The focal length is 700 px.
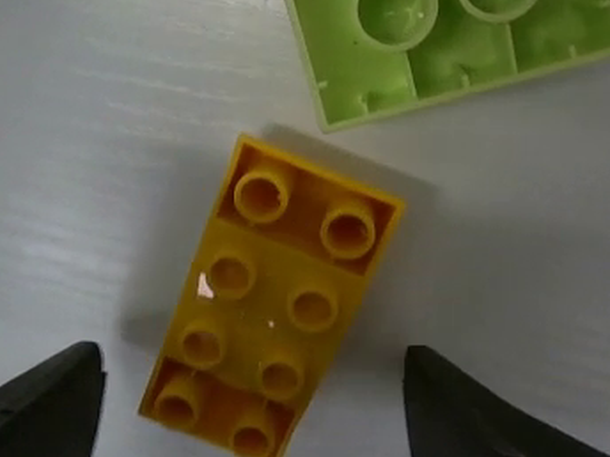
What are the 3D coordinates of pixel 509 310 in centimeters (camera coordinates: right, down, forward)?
(4.2, 1.7, 14.4)

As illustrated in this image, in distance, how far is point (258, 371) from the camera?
5.13 inches

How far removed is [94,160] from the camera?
14.2 cm

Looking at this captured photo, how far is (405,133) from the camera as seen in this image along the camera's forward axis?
5.29 inches

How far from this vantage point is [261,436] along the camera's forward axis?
0.140m

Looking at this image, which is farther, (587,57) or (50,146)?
(50,146)

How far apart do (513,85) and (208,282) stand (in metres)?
0.066

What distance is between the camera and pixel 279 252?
12.5cm

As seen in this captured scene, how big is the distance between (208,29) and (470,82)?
0.166 ft

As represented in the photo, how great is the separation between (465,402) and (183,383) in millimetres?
57

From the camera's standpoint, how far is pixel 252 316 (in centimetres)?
12.9

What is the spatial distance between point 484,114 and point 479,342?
0.157 ft

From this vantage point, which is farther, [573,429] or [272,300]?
[573,429]

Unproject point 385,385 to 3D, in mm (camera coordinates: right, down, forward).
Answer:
(18, 35, 152)

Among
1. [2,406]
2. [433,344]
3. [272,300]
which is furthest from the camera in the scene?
[433,344]

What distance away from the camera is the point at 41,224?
5.83 inches

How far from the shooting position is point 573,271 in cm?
14.0

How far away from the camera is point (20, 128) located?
5.57 inches

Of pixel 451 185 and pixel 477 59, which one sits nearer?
pixel 477 59

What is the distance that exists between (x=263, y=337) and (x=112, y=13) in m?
0.068

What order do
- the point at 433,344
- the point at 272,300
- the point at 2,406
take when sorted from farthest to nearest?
the point at 433,344, the point at 272,300, the point at 2,406

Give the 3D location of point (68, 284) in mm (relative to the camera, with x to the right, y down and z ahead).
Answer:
(-53, 12, 152)

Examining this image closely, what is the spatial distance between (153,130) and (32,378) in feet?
0.174
